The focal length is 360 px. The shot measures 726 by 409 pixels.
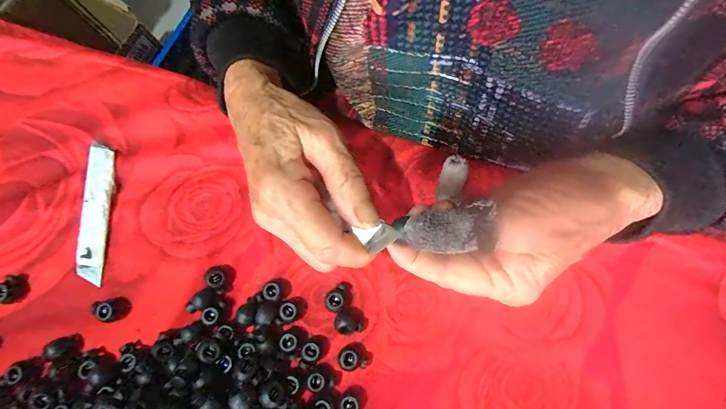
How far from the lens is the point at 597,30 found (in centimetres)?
15.6

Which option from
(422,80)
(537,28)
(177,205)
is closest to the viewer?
(537,28)

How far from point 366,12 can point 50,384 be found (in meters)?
0.298

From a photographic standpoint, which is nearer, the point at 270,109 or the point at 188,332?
the point at 270,109

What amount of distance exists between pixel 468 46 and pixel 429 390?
0.216m

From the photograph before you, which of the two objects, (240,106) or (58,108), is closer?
(240,106)

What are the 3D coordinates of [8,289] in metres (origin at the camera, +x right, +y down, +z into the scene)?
(-0.247, 0.059, 0.251)

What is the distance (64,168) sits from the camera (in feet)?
0.906

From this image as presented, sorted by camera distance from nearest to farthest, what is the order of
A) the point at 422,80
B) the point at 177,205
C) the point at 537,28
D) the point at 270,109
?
the point at 537,28, the point at 270,109, the point at 422,80, the point at 177,205

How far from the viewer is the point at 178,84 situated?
294 mm

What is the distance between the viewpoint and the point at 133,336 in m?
0.248

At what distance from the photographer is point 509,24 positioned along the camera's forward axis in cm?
17.6

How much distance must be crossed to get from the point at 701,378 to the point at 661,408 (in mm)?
33

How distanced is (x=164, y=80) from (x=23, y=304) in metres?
0.192

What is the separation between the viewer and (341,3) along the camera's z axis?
8.38 inches

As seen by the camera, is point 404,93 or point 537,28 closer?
point 537,28

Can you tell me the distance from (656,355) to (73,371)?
0.382 meters

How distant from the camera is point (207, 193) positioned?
26.9cm

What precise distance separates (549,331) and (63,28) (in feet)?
3.300

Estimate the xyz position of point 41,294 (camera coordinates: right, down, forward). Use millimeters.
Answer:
(-228, 64, 257)

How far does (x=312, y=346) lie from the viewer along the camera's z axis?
241 mm

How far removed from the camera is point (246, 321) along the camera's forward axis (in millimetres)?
247

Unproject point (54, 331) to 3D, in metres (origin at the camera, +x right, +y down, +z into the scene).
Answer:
(-0.216, 0.089, 0.253)
